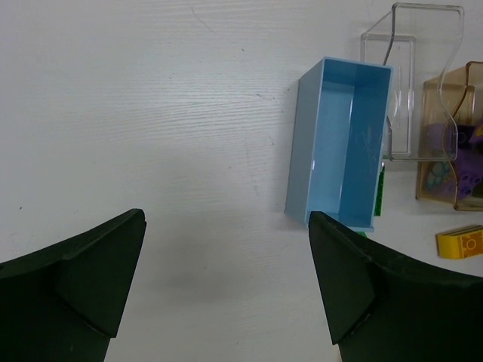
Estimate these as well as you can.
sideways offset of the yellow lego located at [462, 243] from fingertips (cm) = 29 right
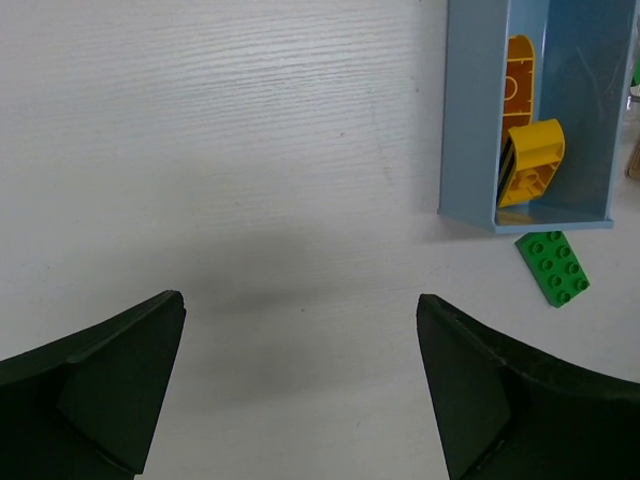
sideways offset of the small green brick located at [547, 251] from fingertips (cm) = 18 right
